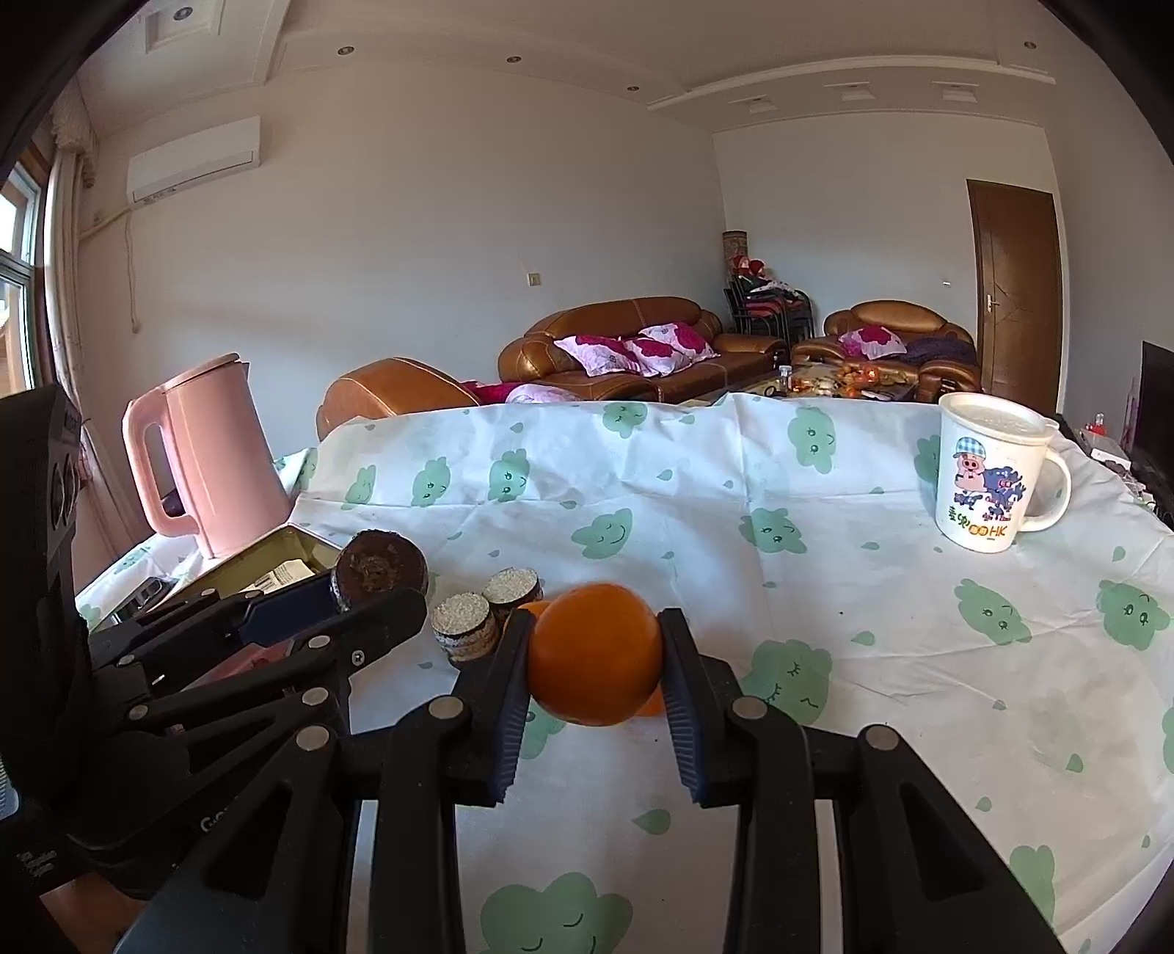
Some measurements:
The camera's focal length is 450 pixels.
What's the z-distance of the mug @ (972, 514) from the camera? 23.2 cm
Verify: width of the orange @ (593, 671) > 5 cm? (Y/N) N
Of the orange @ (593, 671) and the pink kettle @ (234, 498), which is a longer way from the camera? the pink kettle
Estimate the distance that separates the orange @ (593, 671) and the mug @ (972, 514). 30.1 cm
